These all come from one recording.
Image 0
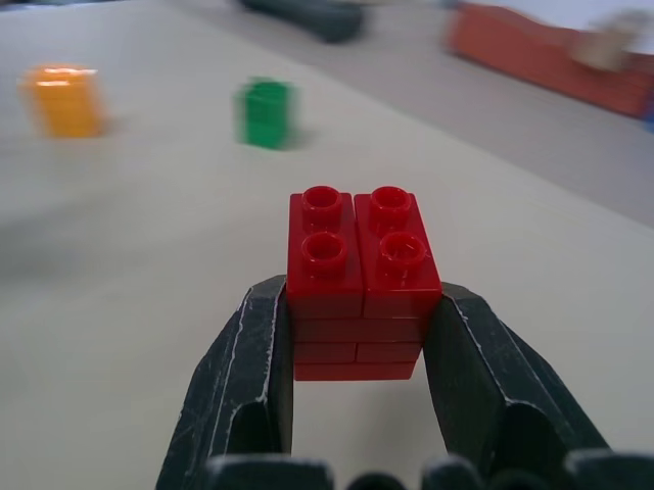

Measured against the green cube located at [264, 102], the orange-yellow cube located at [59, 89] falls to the left in the image.
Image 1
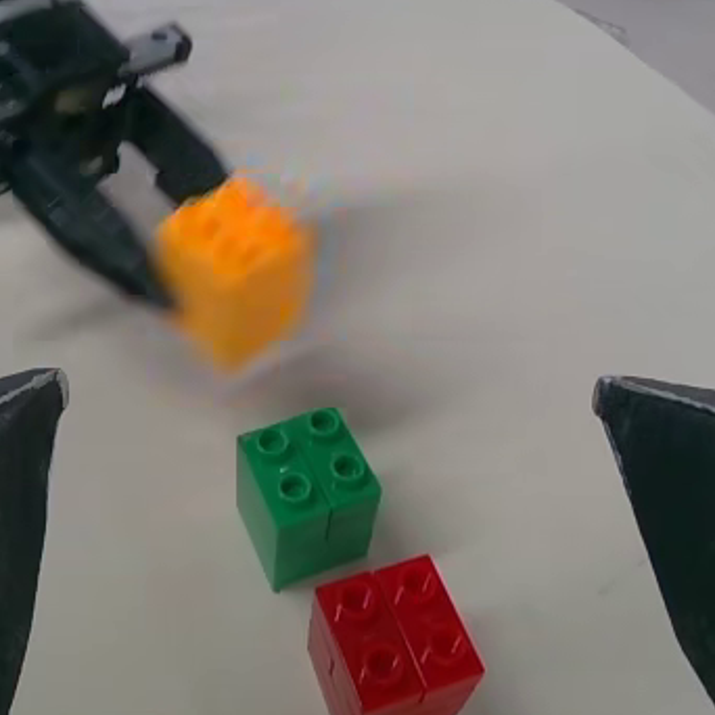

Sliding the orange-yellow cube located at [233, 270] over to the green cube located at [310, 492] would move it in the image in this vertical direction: down.
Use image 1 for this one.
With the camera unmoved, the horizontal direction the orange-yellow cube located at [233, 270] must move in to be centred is right.
